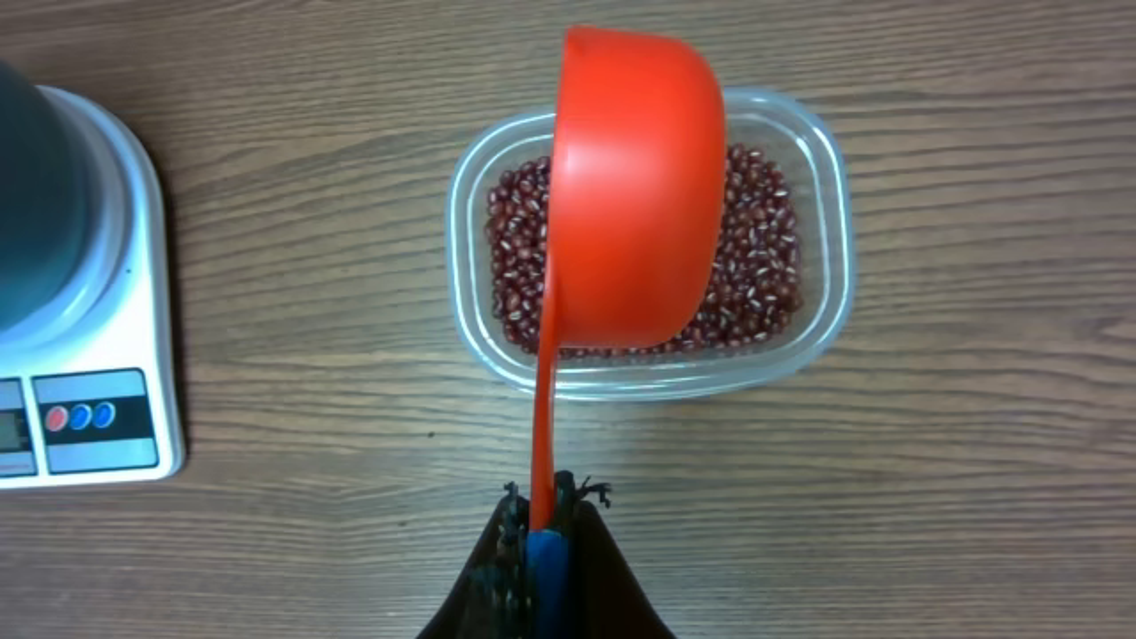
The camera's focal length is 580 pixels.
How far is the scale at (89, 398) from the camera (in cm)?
31.6
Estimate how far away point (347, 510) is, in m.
0.313
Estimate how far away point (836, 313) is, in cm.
21.6
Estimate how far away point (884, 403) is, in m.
0.284
